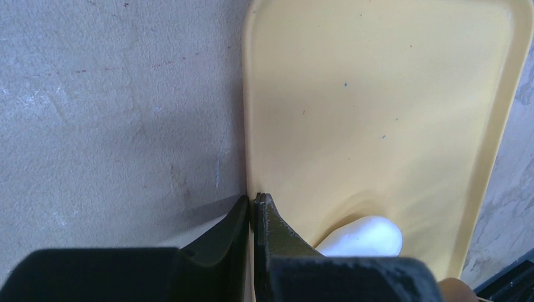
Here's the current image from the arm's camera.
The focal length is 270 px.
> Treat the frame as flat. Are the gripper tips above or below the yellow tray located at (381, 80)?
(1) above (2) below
2
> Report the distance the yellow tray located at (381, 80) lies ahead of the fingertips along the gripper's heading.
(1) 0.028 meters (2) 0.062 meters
2
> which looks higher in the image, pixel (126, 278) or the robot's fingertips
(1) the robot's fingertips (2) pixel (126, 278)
1
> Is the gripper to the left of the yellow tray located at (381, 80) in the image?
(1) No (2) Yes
2
